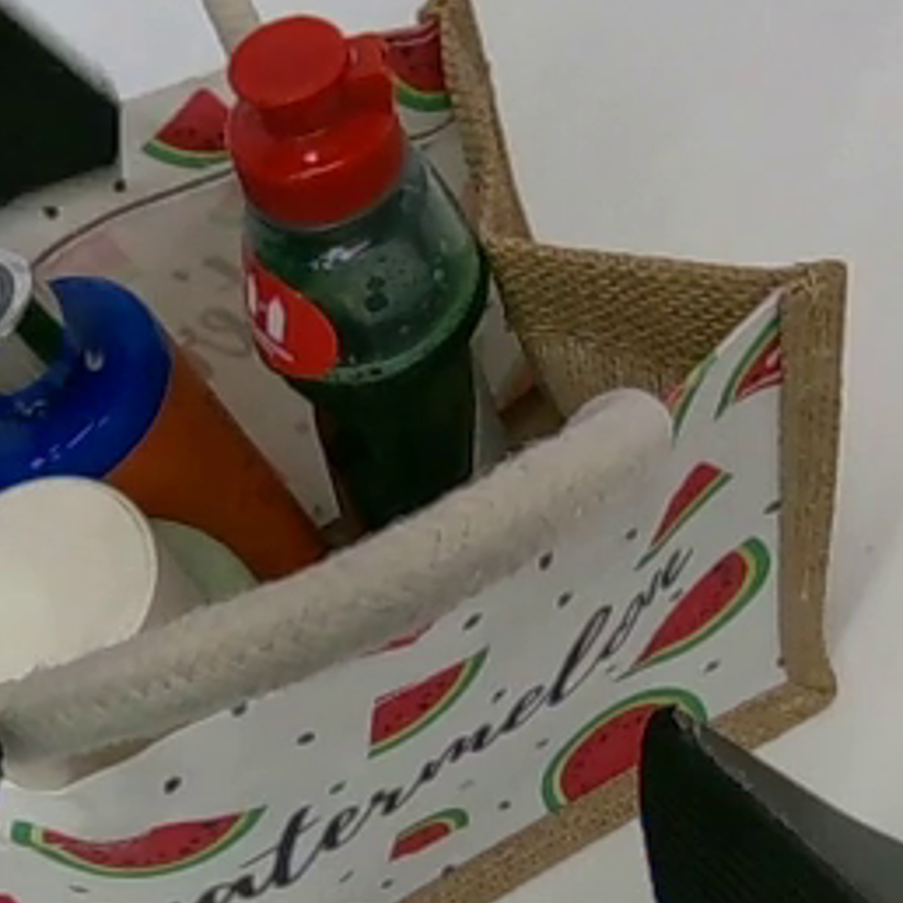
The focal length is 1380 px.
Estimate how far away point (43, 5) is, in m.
0.574
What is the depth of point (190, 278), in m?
0.330
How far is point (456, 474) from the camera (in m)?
0.291
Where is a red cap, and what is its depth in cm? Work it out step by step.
Position in the image: (320, 148)
Edge pixels: (316, 19), (316, 225)
Span in pixels = 225 - 19 = 206 px
Real span ≈ 3.4 cm
Depth = focal length · real span / span in pixels = 1380 · 3.4 / 206 = 22.8 cm
